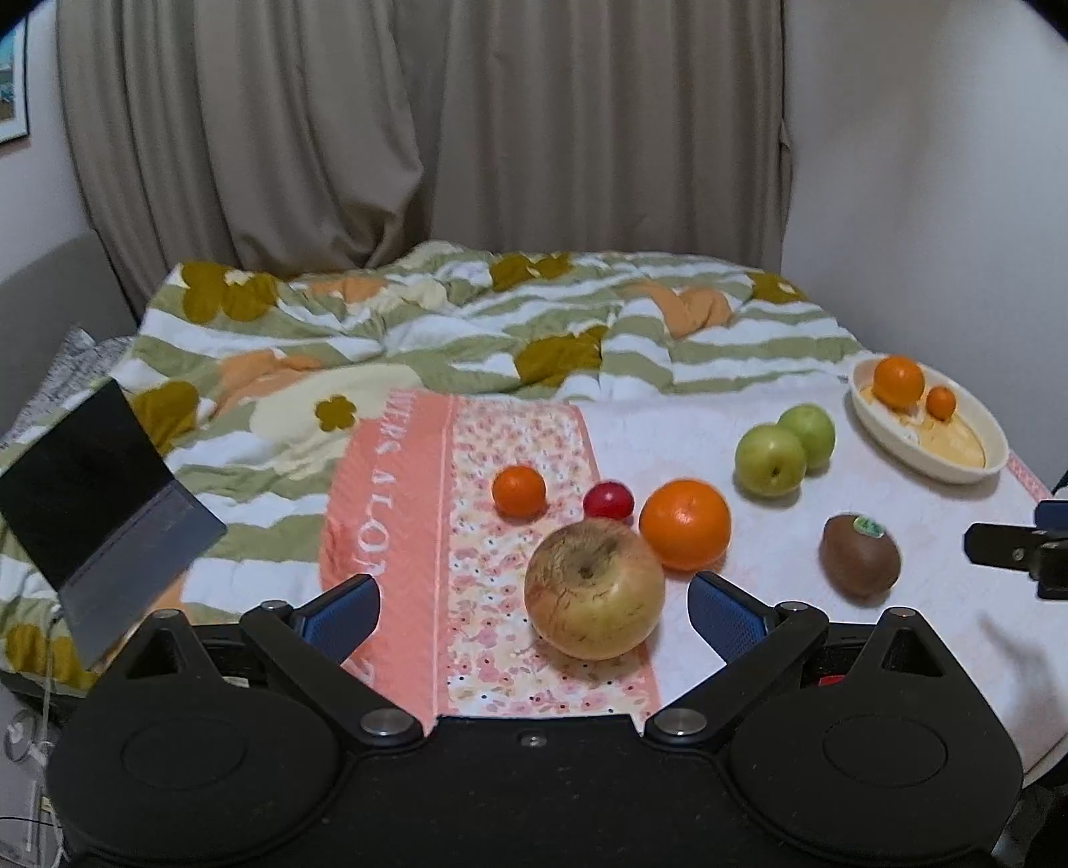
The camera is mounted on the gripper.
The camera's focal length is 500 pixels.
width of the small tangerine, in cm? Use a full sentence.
In reality, the small tangerine is 3.6 cm wide.

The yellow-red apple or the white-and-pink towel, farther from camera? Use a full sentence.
Between the yellow-red apple and the white-and-pink towel, the more distant from the lens is the white-and-pink towel.

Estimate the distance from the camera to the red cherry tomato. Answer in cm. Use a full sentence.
The camera is separated from the red cherry tomato by 31.8 cm.

